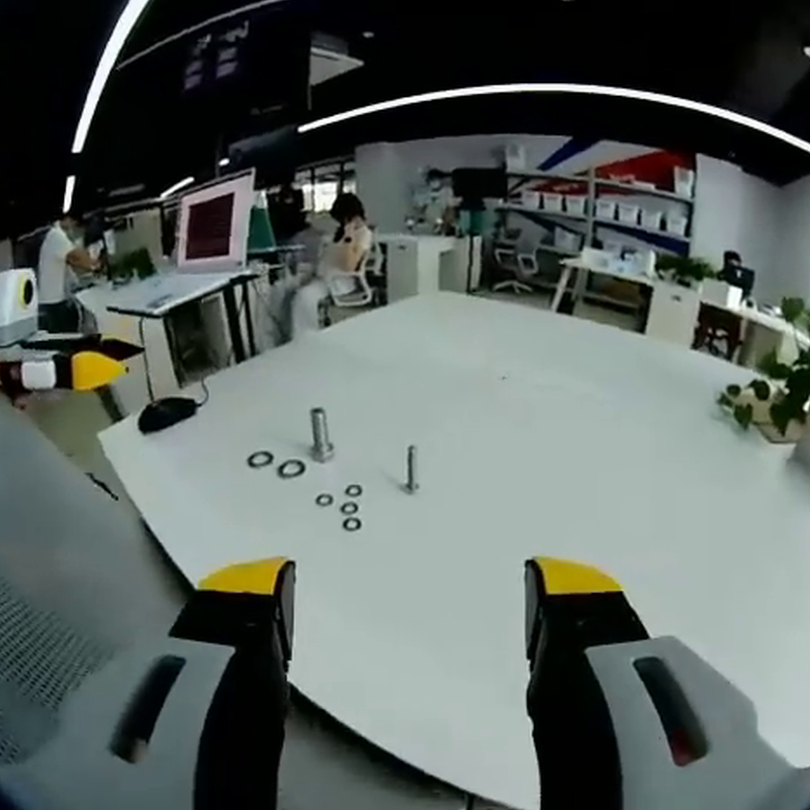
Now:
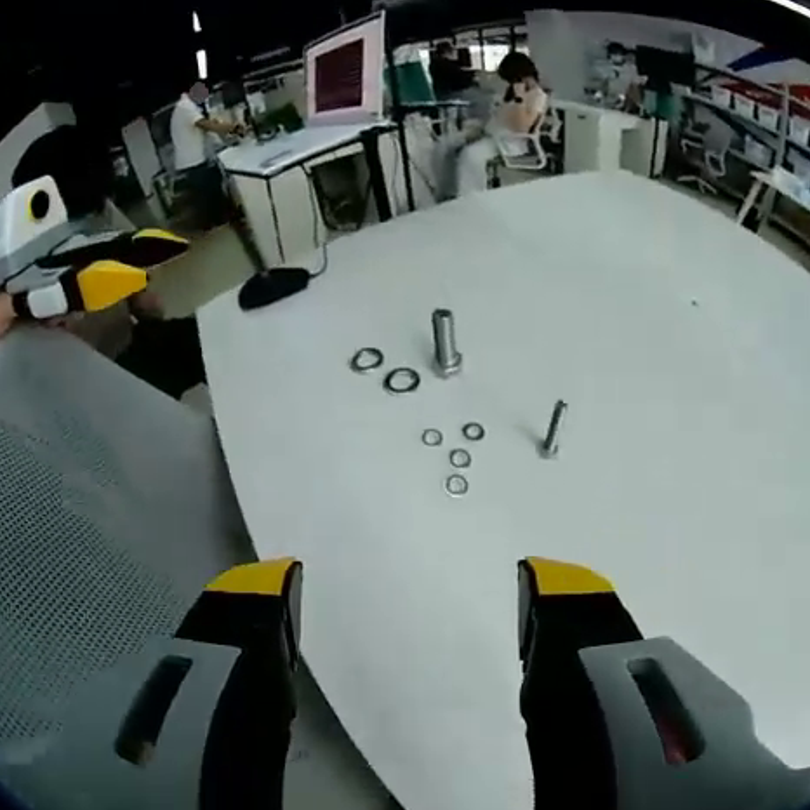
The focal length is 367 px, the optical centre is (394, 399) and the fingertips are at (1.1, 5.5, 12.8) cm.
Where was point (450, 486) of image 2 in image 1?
[347, 526]
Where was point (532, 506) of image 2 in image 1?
[412, 525]
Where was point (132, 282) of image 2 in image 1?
[114, 372]
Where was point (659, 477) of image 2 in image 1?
[502, 486]
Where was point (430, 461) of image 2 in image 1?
[326, 515]
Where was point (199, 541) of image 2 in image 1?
[152, 607]
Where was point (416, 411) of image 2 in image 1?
[307, 486]
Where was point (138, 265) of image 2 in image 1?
[115, 358]
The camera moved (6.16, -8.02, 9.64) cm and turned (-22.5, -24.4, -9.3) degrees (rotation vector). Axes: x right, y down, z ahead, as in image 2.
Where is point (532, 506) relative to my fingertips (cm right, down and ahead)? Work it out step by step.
Same point in image 1: (412, 525)
Lens distortion: small
With the camera's turn undone = (412, 525) rotated by (22.5, 24.4, 9.3) degrees = (567, 395)
Disparity in y = 395 - 506 = -111 px
Pixels from centre = 395 - 399 = -4 px
Depth = (focal length · move down - pixels from centre · move ahead) / disparity = (367 · (-8.02) - (-4) · 9.64) / (-111) = (-2943.34 - (-38.56)) / (-111) = -2904.78 / (-111) = 26.2 cm
Right of the camera ≈ 10.6 cm
Down from the camera ≈ 8.3 cm
From the fingertips = (right, down, depth) - fingertips = (10.6, 8.3, 26.2) - (1.1, 5.5, 12.8) = (9.5, 2.8, 13.4) cm
Between the fingers? no
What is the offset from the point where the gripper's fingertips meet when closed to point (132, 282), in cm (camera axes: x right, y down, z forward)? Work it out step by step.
Same point in image 1: (114, 372)
Lens distortion: significant, but it mostly cancels in the depth
With the camera's turn undone = (114, 372) rotated by (22.5, 24.4, 9.3) degrees = (310, 203)
Disparity in x = 310 - 132 = 178 px
Pixels from centre = 310 - 394 = -84 px
Depth = (focal length · move right - pixels from centre · move ahead) / disparity = (367 · 6.16 - (-84) · 9.64) / 178 = (2260.72 - (-809.76)) / 178 = 3070.48 / 178 = 17.2 cm
Right of the camera ≈ -15.9 cm
Down from the camera ≈ -7.1 cm
From the fingertips = (right, down, depth) - fingertips = (-15.9, -7.1, 17.2) - (1.1, 5.5, 12.8) = (-17.0, -12.6, 4.4) cm
Between the fingers? no
